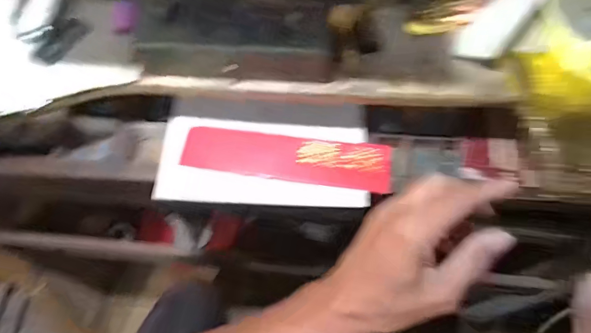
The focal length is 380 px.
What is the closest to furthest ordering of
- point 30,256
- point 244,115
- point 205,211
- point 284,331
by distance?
point 284,331
point 244,115
point 30,256
point 205,211

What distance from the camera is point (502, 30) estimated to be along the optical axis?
1.121 ft

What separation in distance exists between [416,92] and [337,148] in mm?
97

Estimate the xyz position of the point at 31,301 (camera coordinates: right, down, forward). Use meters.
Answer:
(-0.509, 0.259, 0.735)

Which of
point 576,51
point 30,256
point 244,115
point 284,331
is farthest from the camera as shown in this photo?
point 30,256

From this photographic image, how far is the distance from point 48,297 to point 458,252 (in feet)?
2.69

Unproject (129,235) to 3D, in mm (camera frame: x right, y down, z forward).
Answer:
(-391, 162, 898)

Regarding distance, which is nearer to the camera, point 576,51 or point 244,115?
point 576,51

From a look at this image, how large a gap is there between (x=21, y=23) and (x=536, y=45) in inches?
19.21

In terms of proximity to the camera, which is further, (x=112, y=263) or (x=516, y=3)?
(x=112, y=263)

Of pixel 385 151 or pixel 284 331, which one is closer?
pixel 284 331

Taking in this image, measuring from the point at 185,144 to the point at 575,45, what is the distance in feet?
1.23

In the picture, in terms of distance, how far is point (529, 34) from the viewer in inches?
13.79

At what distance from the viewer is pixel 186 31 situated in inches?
12.85

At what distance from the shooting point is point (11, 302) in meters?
0.70

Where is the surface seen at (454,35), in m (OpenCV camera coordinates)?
(0.149, -0.123, 0.355)

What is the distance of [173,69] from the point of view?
0.34m

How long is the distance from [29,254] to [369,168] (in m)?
0.65

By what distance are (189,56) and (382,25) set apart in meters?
0.18

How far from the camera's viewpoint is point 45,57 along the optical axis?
35.7cm

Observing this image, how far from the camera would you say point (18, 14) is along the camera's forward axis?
1.190 feet

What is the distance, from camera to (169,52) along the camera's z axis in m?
0.34

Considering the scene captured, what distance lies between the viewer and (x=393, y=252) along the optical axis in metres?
0.27
